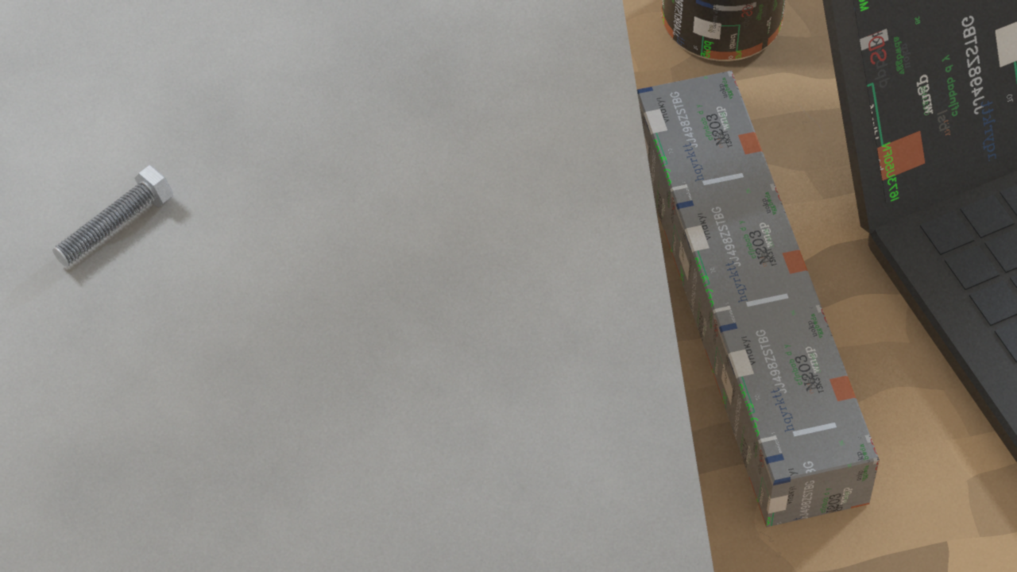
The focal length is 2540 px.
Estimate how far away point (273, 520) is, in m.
0.768
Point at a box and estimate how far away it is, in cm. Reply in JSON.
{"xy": [755, 303], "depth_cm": 98.3}
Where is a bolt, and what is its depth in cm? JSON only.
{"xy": [115, 215], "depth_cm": 82.1}
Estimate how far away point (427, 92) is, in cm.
86.0
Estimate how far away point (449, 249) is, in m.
0.824
